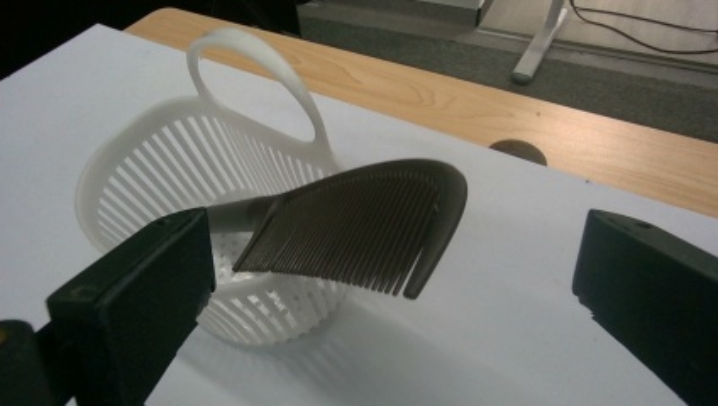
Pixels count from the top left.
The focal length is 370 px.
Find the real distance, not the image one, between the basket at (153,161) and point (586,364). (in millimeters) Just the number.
270

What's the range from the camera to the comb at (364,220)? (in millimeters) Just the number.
120

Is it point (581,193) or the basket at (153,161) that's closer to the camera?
basket at (153,161)

